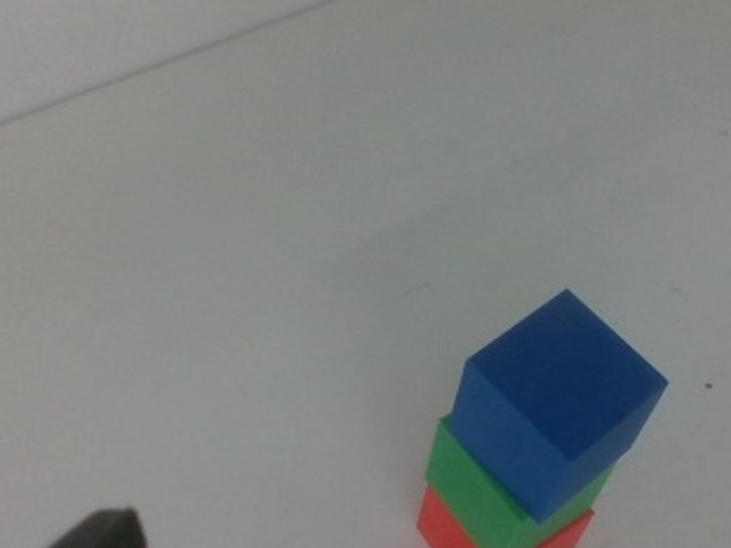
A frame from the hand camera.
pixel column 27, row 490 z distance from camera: 20 in
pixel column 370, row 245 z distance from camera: 24 in
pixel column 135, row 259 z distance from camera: 24 in
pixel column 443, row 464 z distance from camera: 16 in
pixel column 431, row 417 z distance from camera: 21 in
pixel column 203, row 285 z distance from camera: 23 in
